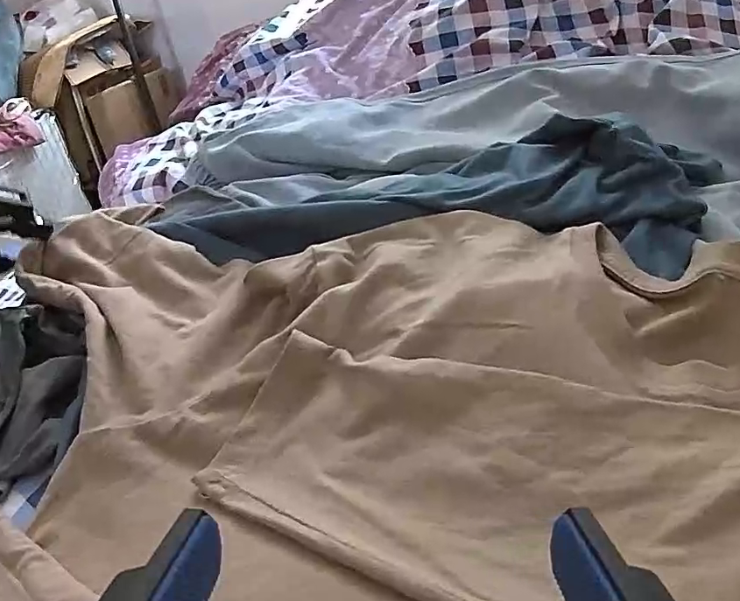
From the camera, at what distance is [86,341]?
312mm

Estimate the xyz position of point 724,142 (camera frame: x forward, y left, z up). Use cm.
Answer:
(42.9, -34.1, 16.8)

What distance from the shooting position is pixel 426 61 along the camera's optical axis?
0.683m

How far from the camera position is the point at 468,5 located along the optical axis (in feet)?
2.155

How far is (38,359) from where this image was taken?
0.354m

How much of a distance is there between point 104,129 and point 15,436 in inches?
51.26

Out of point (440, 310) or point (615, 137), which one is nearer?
point (440, 310)

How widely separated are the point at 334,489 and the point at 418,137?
43.5cm

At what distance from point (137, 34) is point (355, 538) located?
1732 millimetres

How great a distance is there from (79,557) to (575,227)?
34.1cm

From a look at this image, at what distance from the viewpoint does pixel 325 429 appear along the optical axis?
0.820 feet

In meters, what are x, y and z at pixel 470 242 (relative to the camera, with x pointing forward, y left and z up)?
(0.325, -0.061, 0.036)

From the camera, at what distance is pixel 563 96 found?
21.02 inches

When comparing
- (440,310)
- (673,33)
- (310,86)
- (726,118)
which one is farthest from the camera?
(310,86)

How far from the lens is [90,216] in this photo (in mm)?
415

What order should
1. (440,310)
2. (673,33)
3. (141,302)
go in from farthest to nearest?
(673,33) → (141,302) → (440,310)

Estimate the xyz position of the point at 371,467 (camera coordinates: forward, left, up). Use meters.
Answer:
(0.228, -0.001, -0.073)

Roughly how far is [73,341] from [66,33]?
1.545 m

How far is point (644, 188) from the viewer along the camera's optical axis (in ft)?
1.092

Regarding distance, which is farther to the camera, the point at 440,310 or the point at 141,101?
the point at 141,101

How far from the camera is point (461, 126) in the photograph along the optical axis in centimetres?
56.8

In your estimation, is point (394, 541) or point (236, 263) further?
point (236, 263)

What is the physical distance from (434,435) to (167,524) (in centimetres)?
13.1
